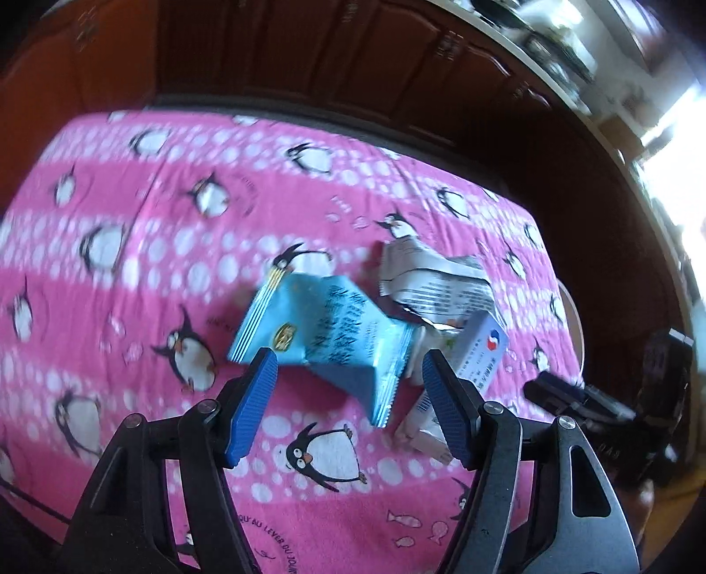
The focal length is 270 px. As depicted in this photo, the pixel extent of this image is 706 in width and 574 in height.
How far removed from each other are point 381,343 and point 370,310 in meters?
0.024

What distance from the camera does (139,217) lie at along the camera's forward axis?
0.182 metres

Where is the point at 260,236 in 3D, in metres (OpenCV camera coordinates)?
(-0.075, -0.044, 0.219)

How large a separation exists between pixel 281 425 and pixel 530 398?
0.190m

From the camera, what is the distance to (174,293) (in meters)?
0.175

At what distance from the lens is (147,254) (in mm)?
176

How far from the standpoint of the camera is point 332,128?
1.128 m

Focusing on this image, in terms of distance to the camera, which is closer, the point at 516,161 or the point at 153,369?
the point at 153,369

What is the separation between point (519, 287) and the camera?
0.319m

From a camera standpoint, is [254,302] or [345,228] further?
[345,228]

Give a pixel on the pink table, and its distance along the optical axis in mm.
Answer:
[133,212], 181 mm

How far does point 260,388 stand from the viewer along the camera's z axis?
9.2 centimetres

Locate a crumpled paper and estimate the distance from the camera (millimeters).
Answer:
(434,277), 217 millimeters

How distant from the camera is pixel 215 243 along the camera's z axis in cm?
20.2

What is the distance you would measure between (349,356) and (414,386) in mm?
83

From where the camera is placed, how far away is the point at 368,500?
0.154m

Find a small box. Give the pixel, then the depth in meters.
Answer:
(479, 348), 0.198 meters

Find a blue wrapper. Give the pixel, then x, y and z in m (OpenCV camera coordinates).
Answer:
(322, 336), at (-0.017, 0.029, 0.167)

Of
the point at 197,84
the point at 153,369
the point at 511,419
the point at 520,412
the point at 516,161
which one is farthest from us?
the point at 516,161

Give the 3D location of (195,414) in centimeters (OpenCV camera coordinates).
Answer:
(-4.6, 3.7, 6.5)

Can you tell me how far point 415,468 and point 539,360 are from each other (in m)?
0.227
